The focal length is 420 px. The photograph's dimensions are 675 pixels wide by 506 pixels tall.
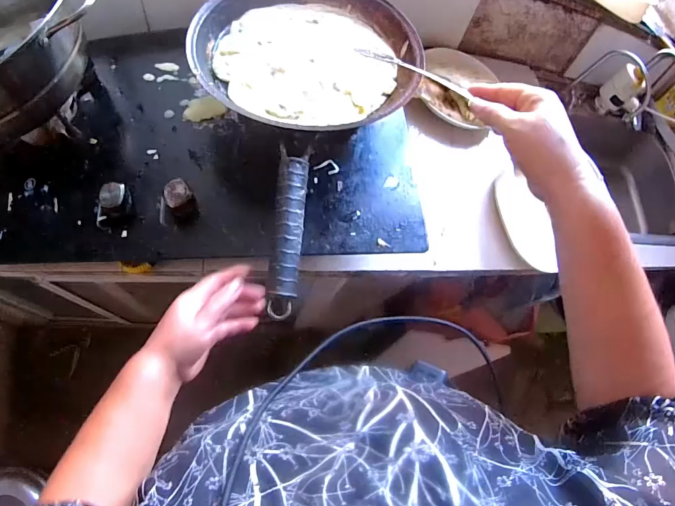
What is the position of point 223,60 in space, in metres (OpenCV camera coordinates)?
(-0.141, -0.255, 0.486)

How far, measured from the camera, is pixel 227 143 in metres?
0.56

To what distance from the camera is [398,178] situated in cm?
58.5

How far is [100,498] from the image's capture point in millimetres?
274

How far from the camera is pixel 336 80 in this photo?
0.50 m

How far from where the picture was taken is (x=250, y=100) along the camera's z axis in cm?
47.5

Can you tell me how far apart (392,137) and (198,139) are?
11.15 inches

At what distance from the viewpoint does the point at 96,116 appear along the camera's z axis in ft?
1.74

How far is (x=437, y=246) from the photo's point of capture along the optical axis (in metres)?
0.67

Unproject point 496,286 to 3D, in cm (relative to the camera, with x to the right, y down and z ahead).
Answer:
(35.4, 7.1, 86.8)

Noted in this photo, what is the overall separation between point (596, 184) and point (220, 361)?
38.23 inches

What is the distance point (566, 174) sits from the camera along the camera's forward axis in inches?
10.42

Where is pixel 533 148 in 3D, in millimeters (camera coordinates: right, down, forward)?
(151, -79, 283)

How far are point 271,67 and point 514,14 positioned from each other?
59.3 centimetres

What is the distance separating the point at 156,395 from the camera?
34.6 cm
